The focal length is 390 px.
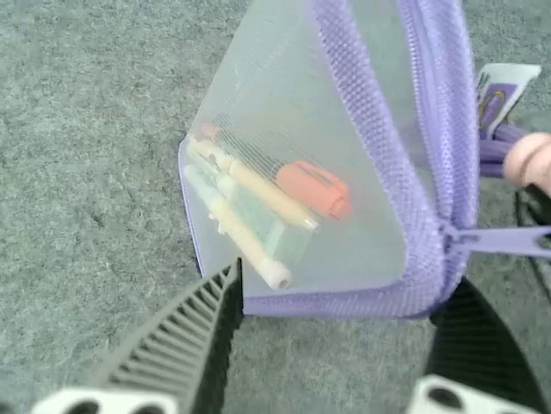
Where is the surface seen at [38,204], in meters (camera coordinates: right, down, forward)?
(-0.159, -0.001, 0.263)

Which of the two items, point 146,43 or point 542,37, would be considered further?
point 542,37

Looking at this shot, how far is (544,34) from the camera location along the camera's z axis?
15.51 inches

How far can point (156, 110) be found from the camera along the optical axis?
293 mm

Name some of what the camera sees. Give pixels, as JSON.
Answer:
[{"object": "zip slider", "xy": [455, 238]}, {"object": "pouch", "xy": [344, 129]}]

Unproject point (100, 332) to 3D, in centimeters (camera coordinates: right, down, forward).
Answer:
(-11.5, 8.3, 25.8)

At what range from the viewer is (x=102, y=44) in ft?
0.964

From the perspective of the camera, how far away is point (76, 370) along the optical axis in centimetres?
25.1

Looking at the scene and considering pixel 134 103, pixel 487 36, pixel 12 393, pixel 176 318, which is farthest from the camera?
pixel 487 36

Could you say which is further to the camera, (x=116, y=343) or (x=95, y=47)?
(x=95, y=47)

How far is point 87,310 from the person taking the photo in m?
0.259

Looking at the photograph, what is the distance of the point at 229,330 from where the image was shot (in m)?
0.110

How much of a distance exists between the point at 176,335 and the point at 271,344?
0.199m

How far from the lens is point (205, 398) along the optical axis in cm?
8.3

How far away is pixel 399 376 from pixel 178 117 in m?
0.259

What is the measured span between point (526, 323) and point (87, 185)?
14.44 inches

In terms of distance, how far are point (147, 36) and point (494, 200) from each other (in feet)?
1.055

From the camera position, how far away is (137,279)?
26.9cm
